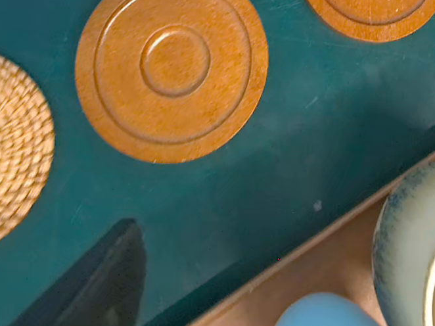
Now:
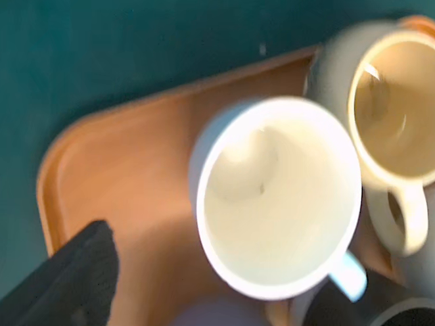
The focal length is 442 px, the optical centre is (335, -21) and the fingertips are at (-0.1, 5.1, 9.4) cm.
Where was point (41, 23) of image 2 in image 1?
[65, 255]
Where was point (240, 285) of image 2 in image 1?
out of view
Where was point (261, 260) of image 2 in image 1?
out of view
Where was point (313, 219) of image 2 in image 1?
out of view
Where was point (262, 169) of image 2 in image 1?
out of view
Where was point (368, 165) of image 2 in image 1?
out of view
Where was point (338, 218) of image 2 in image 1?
out of view
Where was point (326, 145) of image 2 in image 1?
out of view
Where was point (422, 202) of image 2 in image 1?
out of view
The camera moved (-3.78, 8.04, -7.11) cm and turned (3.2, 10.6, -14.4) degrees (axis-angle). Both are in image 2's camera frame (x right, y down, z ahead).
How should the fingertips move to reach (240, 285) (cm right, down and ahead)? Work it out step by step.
Match in image 1: out of view, so can't triangulate
Depth by eye ~ 19.7 cm
Right of the camera ~ -4.2 cm
Down from the camera ~ 12.7 cm
From the fingertips = (right, down, depth) - fingertips = (-4.2, 12.7, 19.7) - (-0.1, 5.1, 9.4) = (-4.1, 7.6, 10.3) cm
Would the fingertips close on that exact spot? no
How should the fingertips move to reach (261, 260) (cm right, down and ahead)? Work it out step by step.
Match in image 1: out of view, so can't triangulate
Depth by eye ~ 22.2 cm
Right of the camera ~ -3.7 cm
Down from the camera ~ 13.1 cm
From the fingertips = (right, down, depth) - fingertips = (-3.7, 13.1, 22.2) - (-0.1, 5.1, 9.4) = (-3.6, 8.0, 12.8) cm
Would the fingertips close on that exact spot? no
